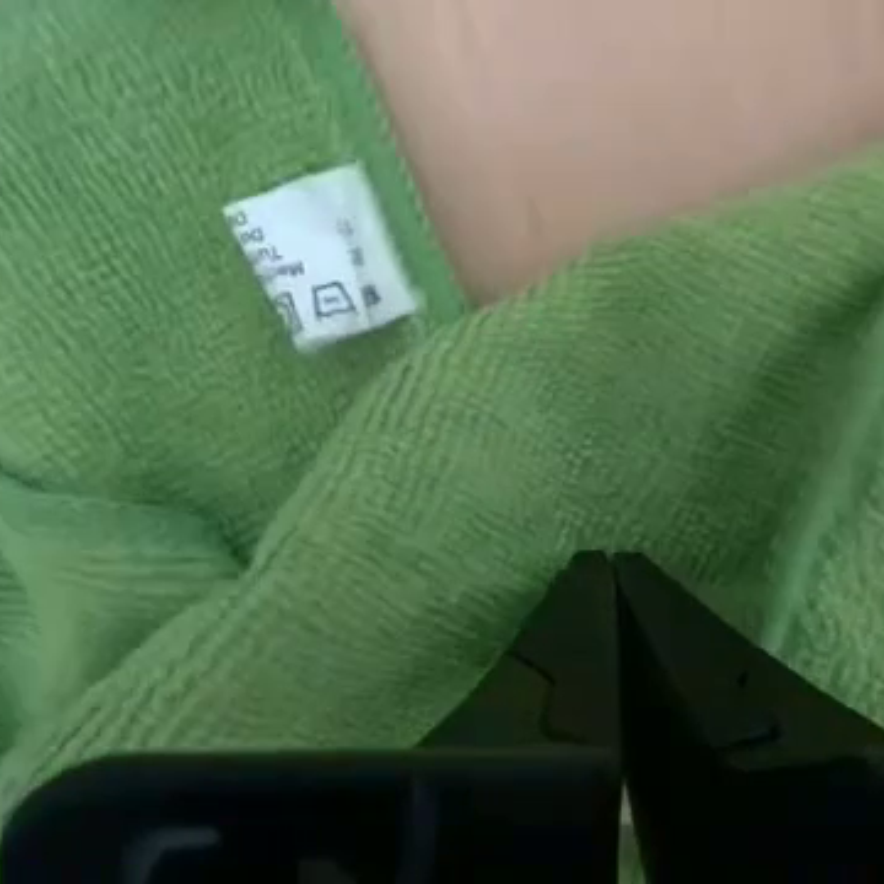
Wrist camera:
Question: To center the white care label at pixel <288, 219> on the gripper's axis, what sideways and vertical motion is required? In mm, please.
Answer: 50 millimeters left, 46 millimeters up

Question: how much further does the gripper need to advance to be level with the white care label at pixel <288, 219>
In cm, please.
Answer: 3.0 centimeters

